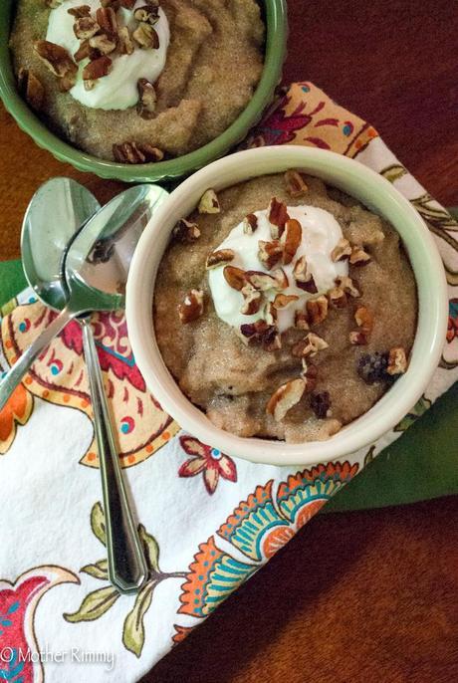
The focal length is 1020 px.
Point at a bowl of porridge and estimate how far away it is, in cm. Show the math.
Location: (286, 305)
Edge pixels: (136, 251), (438, 358)
Size in the image = sqrt((438 - 136)^2 + (358 - 251)^2) = 320 px
Actual size: about 10.4 cm
Distance from the camera = focal length * actual size / size in the image = 1020 * 10.4 / 320 = 33.1 cm
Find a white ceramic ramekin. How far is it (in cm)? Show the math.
Location: (374, 202)
Edge pixels: (129, 280), (446, 322)
Size in the image = sqrt((446 - 129)^2 + (322 - 280)^2) = 320 px
Actual size: about 10.4 cm
Distance from the camera = focal length * actual size / size in the image = 1020 * 10.4 / 320 = 33.1 cm
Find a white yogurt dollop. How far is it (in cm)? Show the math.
Location: (249, 260)
Edge pixels: (213, 302), (341, 229)
Size in the image = sqrt((341 - 213)^2 + (302 - 229)^2) = 147 px
Actual size: about 4.6 cm
Distance from the camera = focal length * actual size / size in the image = 1020 * 4.6 / 147 = 31.9 cm
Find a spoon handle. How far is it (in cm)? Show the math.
Location: (114, 485)
Edge pixels: (84, 318), (131, 592)
Size in the image = sqrt((131 - 84)^2 + (592 - 318)^2) = 278 px
Actual size: about 10.1 cm
Distance from the camera = focal length * actual size / size in the image = 1020 * 10.1 / 278 = 37.1 cm
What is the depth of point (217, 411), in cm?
33.6
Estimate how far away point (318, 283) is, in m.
0.32
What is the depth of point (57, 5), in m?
0.36
